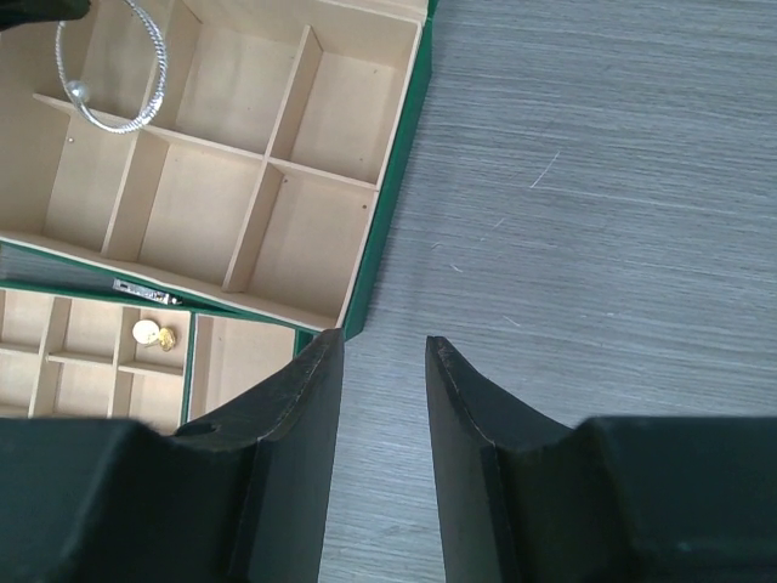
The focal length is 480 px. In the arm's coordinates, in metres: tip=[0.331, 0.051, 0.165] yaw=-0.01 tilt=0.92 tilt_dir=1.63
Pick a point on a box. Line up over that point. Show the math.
Box: pixel (163, 197)
Going straight down, the gripper lands at: (406, 330)
Error right in the picture ≈ -0.158 m
Error up in the picture ≈ 0.084 m
Picture right, in the arm's axes = (cos(yaw), sin(yaw)) = (cos(-0.01), sin(-0.01)) = (1.000, -0.010)
Picture up, in the arm's axes = (-sin(yaw), cos(yaw)) = (0.010, 1.000)
Move = error right × picture right + error up × picture up = -0.158 × (1.000, -0.010) + 0.084 × (0.010, 1.000) = (-0.157, 0.086) m
New position = tip + move = (0.331, 0.051) + (-0.157, 0.086) = (0.174, 0.137) m
Distance to move = √((-0.157)² + 0.086²) = 0.179 m
Lined up before the move (within 0.02 m)? 0.179 ≥ 0.02, so no
